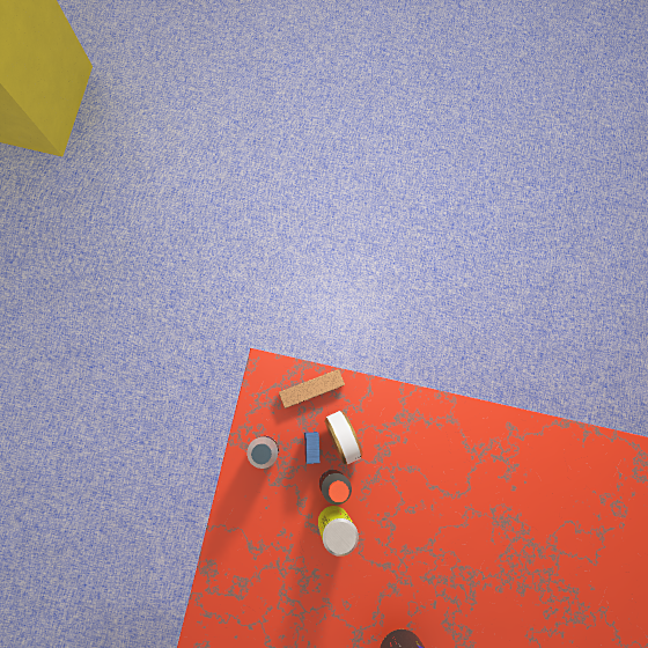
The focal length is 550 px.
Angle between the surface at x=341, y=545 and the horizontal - 0 deg
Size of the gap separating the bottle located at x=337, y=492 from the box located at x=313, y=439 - 23mm
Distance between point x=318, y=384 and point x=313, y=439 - 101mm
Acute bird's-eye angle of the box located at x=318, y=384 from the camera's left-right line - 21 deg
